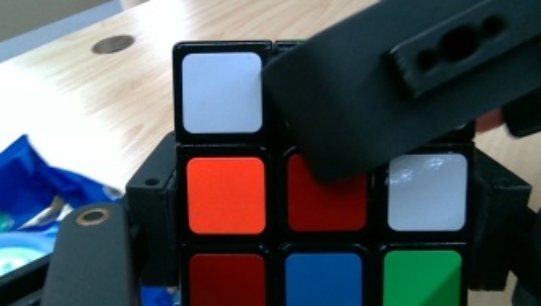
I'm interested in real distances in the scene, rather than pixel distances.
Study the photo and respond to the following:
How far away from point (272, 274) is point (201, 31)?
1.268 ft

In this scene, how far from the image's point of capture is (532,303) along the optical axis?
0.065 metres

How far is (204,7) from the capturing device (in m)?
0.473

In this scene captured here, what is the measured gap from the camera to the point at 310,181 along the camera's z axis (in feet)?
0.233

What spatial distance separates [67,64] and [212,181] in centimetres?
38.7

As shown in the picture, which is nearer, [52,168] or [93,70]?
[52,168]

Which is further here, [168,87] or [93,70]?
[93,70]

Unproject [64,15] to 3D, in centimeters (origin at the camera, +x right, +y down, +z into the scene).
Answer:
(-85.0, -56.9, 142.7)

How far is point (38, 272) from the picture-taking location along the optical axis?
6.7cm

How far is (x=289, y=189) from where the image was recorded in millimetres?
72

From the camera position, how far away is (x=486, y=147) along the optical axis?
9.15 inches

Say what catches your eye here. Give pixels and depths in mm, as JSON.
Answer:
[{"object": "cube", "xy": [325, 192], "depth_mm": 71}]

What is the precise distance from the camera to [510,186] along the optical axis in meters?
0.069

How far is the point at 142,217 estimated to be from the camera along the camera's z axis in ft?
0.239

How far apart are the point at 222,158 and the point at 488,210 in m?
0.054

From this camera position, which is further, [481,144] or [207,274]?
[481,144]

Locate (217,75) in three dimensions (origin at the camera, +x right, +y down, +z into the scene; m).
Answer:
(-0.010, -0.015, 0.069)
